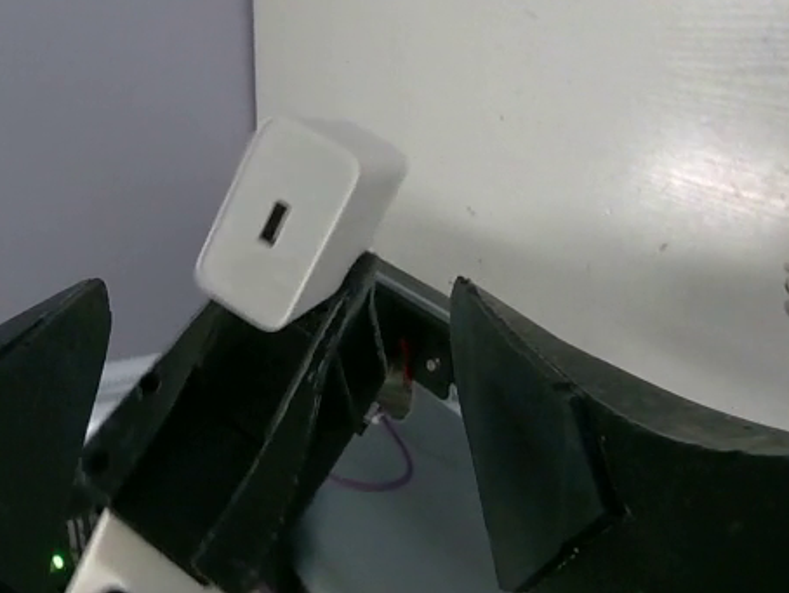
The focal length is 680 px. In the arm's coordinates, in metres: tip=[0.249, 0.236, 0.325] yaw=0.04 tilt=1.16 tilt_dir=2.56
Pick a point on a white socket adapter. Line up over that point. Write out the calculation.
White socket adapter: at (315, 183)
Spot straight below the gripper: right of the image
Offset right in the image ≈ -0.021 m
Offset up in the image ≈ 0.017 m
Image right, in the arm's axes = (cos(yaw), sin(yaw)) = (cos(0.04), sin(0.04)) = (0.999, 0.040)
Image up, in the arm's axes = (-sin(yaw), cos(yaw)) = (-0.040, 0.999)
Move = offset right * image right + offset up * image up = -0.021 * (0.999, 0.040) + 0.017 * (-0.040, 0.999) = (-0.022, 0.016) m
Goal = tip + move = (0.249, 0.236) + (-0.022, 0.016) = (0.227, 0.252) m
Length of the move = sqrt((-0.022)^2 + 0.016^2) = 0.027 m
Lined up to begin with (within 0.02 m)? 0.027 >= 0.02, so no
